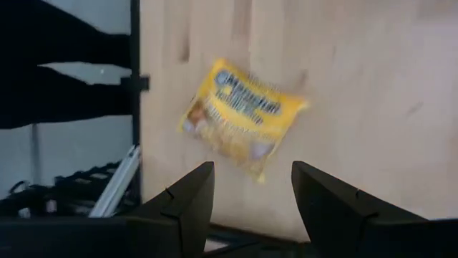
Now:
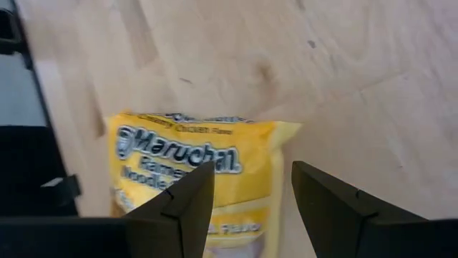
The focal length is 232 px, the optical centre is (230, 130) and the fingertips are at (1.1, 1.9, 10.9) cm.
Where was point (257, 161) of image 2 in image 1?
[288, 115]
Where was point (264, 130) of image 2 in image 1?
[296, 102]
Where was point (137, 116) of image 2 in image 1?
[232, 67]
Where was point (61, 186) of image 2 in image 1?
[129, 79]
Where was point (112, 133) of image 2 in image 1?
[215, 69]
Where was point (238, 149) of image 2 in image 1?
[281, 105]
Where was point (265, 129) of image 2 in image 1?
[296, 102]
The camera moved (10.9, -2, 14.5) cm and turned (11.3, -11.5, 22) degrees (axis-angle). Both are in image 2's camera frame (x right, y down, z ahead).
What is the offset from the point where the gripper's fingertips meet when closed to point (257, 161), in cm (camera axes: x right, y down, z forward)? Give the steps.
Match in image 1: (288, 115)
Lens distortion: small
Corrected for the turn = (288, 115) rotated by (-11.3, 11.5, -22) degrees = (338, 129)
Disparity in x = 338 - 257 = 81 px
Pixels from centre = 338 - 230 = 108 px
Depth = (focal length · move right - pixels from centre · move ahead) / disparity = (232 · 10.9 - 108 · 14.5) / 81 = (2528.8 - 1566) / 81 = 962.8 / 81 = 11.9 cm
Right of the camera = (x - centre x) · depth / focal length = (257 - 230) · 11.9 / 232 = 1.4 cm
Down from the camera = (y - centre y) · depth / focal length = (161 - 130) · 11.9 / 232 = 1.6 cm
Offset = (right, down, depth) - fingertips = (1.4, 1.6, 11.9) - (1.1, 1.9, 10.9) = (0.3, -0.3, 1.0) cm
If I closed now, would that point be between the fingertips? maybe
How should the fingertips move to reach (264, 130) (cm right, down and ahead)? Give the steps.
Match in image 1: (296, 102)
Lens distortion: small
Corrected for the turn = (296, 102) rotated by (-11.3, 11.5, -22) degrees = (340, 113)
Disparity in x = 340 - 264 = 76 px
Pixels from centre = 340 - 230 = 110 px
Depth = (focal length · move right - pixels from centre · move ahead) / disparity = (232 · 10.9 - 110 · 14.5) / 76 = (2528.8 - 1595) / 76 = 933.8 / 76 = 12.3 cm
Right of the camera = (x - centre x) · depth / focal length = (264 - 230) · 12.3 / 232 = 1.8 cm
Down from the camera = (y - centre y) · depth / focal length = (130 - 130) · 12.3 / 232 = 0.0 cm
Offset = (right, down, depth) - fingertips = (1.8, 0.0, 12.3) - (1.1, 1.9, 10.9) = (0.7, -1.9, 1.4) cm
If I closed now, would that point be between the fingertips? no
